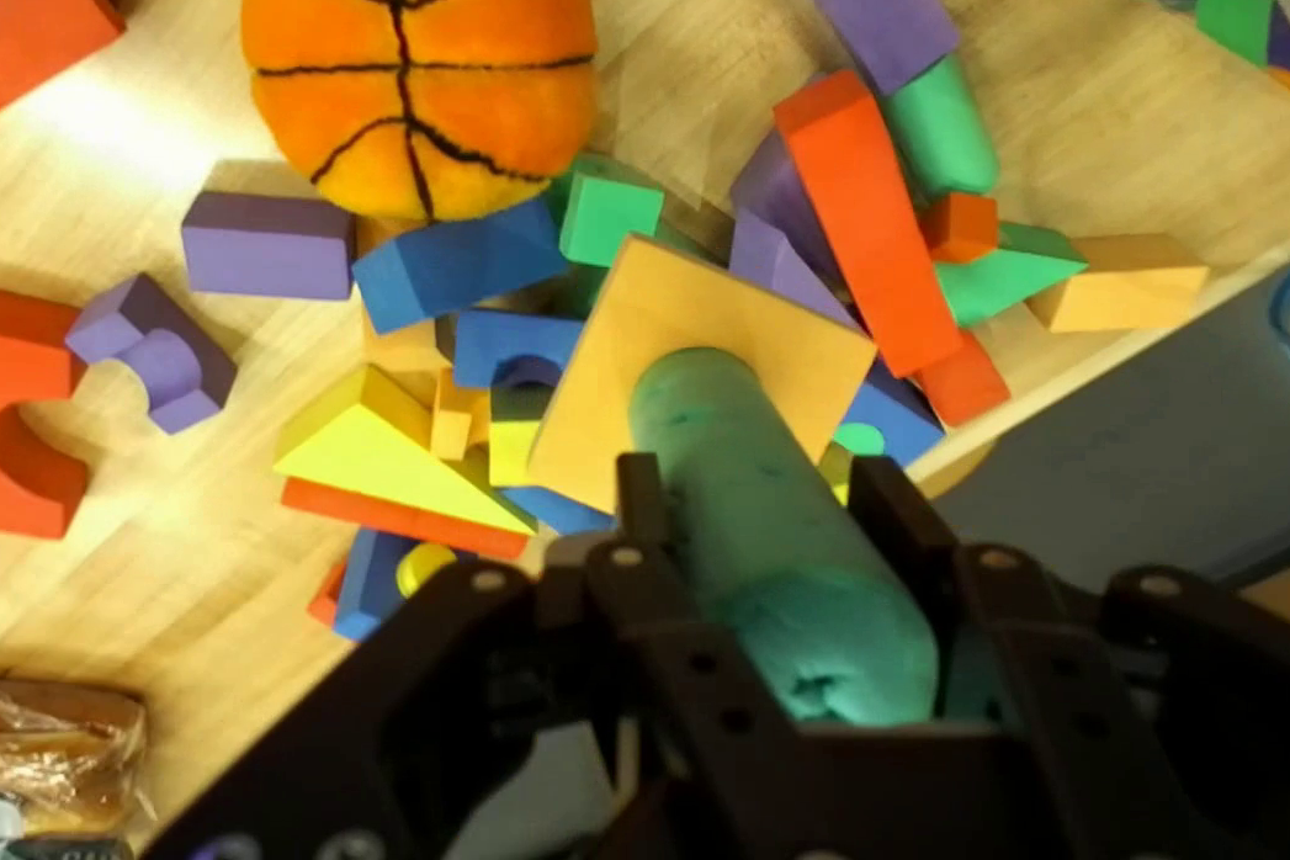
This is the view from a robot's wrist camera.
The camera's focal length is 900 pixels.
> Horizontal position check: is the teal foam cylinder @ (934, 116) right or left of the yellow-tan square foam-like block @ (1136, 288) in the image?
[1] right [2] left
2
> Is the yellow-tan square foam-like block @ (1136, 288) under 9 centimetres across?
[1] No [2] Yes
2
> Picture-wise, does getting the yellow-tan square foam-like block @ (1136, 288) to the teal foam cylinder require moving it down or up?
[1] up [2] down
1
